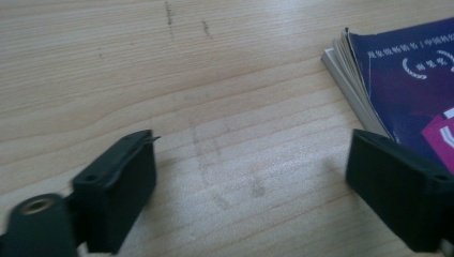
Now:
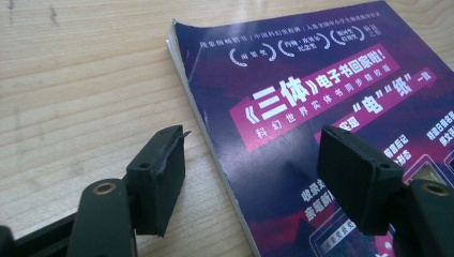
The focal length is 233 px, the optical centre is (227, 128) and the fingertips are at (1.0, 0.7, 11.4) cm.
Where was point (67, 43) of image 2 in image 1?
[223, 55]
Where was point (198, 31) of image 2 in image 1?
[363, 40]
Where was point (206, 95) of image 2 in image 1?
[390, 113]
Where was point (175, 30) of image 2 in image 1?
[349, 40]
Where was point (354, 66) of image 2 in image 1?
out of view
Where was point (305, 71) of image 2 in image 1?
out of view
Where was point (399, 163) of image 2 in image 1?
out of view
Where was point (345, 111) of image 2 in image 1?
out of view
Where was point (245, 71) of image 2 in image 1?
[427, 84]
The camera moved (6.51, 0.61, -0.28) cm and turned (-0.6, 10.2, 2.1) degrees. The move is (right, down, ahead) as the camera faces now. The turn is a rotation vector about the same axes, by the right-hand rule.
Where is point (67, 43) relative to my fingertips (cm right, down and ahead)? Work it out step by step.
In image 1: (223, 55)
Lens distortion: small
Corrected for the turn = (223, 55) rotated by (0.6, -10.2, -2.1) degrees = (178, 52)
Parallax in x = 178 - 67 = 111 px
Pixels from centre = 178 - 227 = -49 px
Depth = (focal length × move right - pixels from centre × move ahead) / parallax = (233 × 6.51 - (-49) × (-0.28)) / 111 = (1516.83 - 13.72) / 111 = 1503.11 / 111 = 13.5 cm
Right of the camera = (x - centre x) × depth / focal length = (67 - 227) × 13.5 / 233 = -9.3 cm
Down from the camera = (y - centre y) × depth / focal length = (43 - 128) × 13.5 / 233 = -4.9 cm
Offset = (right, down, depth) - fingertips = (-9.3, -4.9, 13.5) - (1.0, 0.7, 11.4) = (-10.3, -5.6, 2.1) cm
Between the fingers? no
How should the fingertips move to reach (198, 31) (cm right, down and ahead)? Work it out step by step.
In image 1: (363, 40)
Lens distortion: small
Corrected for the turn = (363, 40) rotated by (0.6, -10.2, -2.1) degrees = (310, 41)
Parallax in x = 310 - 198 = 112 px
Pixels from centre = 310 - 227 = 83 px
Depth = (focal length × move right - pixels from centre × move ahead) / parallax = (233 × 6.51 - 83 × (-0.28)) / 112 = (1516.83 - (-23.24)) / 112 = 1540.07 / 112 = 13.8 cm
Right of the camera = (x - centre x) × depth / focal length = (198 - 227) × 13.8 / 233 = -1.7 cm
Down from the camera = (y - centre y) × depth / focal length = (31 - 128) × 13.8 / 233 = -5.7 cm
Offset = (right, down, depth) - fingertips = (-1.7, -5.7, 13.8) - (1.0, 0.7, 11.4) = (-2.7, -6.4, 2.4) cm
Between the fingers? no
